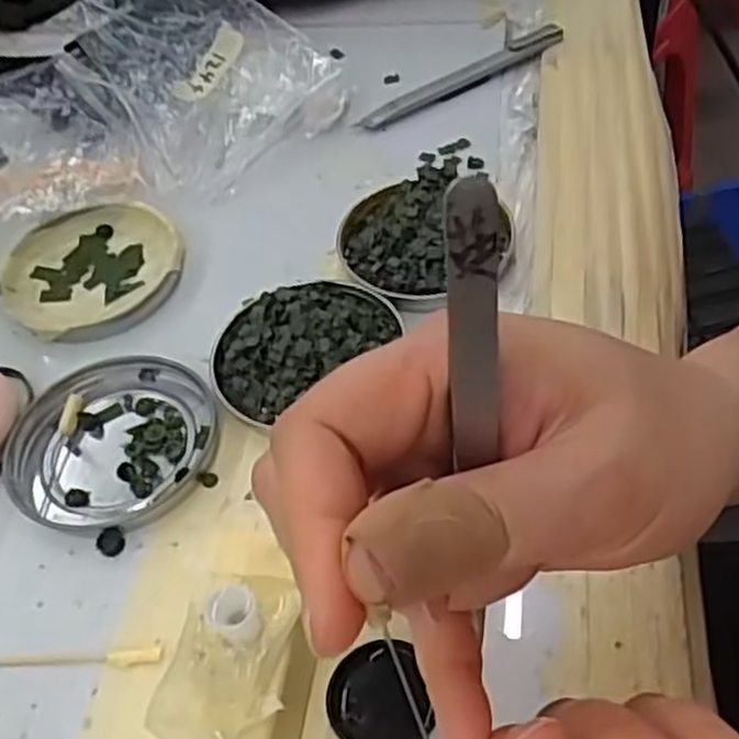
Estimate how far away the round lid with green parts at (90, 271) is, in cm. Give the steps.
Endpoints: (0, 298), (184, 245)
Actual span ≈ 8.8 cm
Apparent span = √((184 − 0)² + (298 − 245)²) = 191 px
Focal length ≈ 840 px
Depth = focal length × actual span ÷ apparent span = 840 × 8.8 ÷ 191 = 38.7 cm
